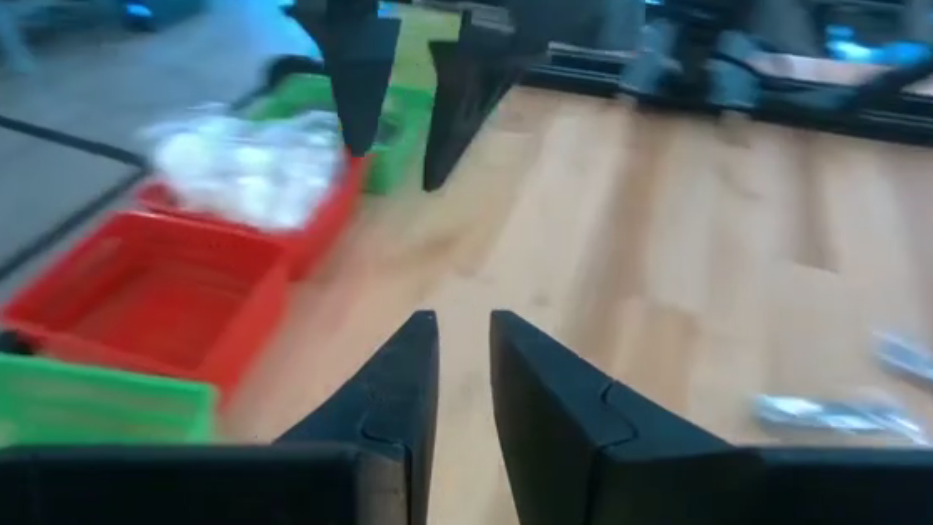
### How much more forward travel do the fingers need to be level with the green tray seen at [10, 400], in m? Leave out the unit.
0.159

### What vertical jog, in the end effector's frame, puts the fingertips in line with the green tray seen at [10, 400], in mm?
down 138

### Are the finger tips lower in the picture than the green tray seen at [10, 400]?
no

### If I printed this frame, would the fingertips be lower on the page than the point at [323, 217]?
yes

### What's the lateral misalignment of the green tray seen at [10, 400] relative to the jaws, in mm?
left 246

